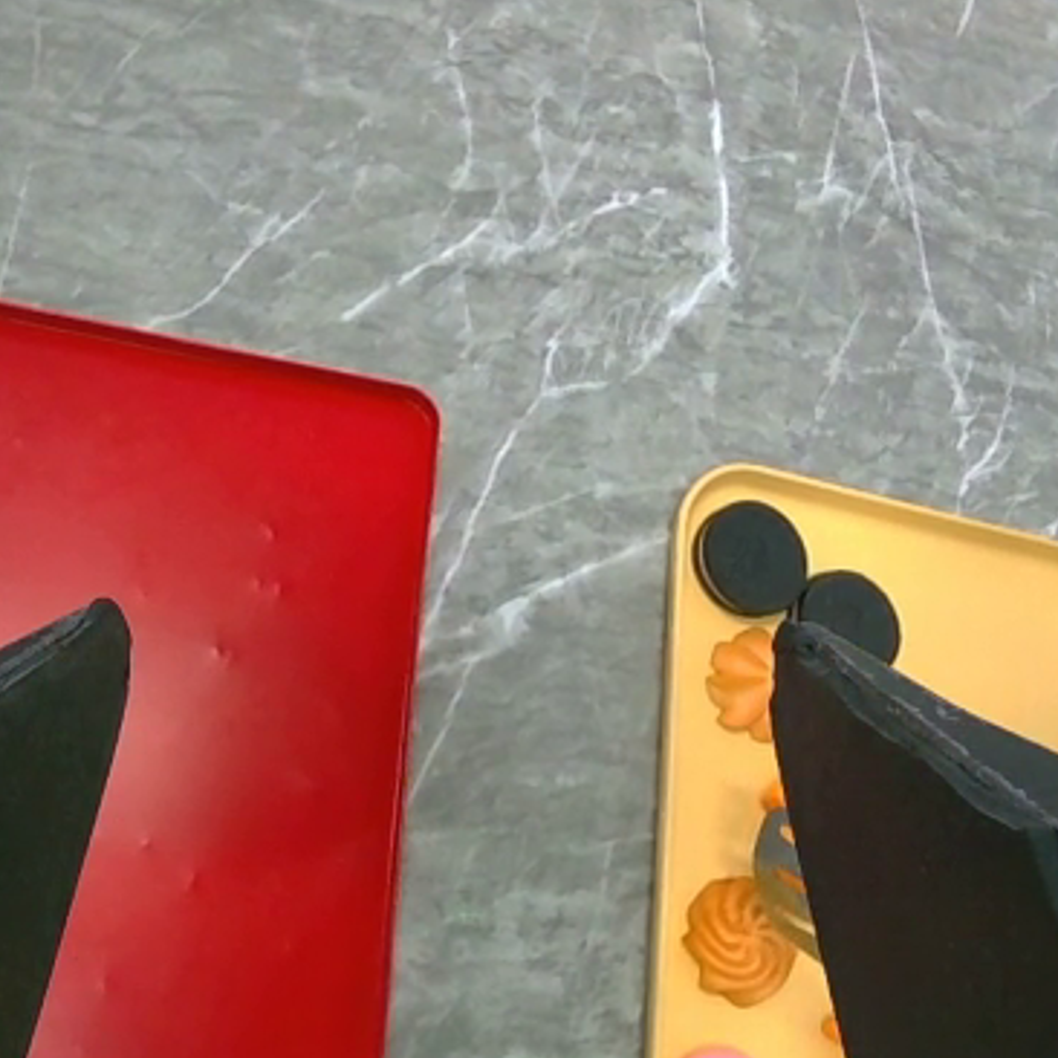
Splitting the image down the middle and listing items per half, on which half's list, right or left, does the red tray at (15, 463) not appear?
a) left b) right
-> b
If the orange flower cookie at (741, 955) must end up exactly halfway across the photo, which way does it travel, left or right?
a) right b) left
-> b
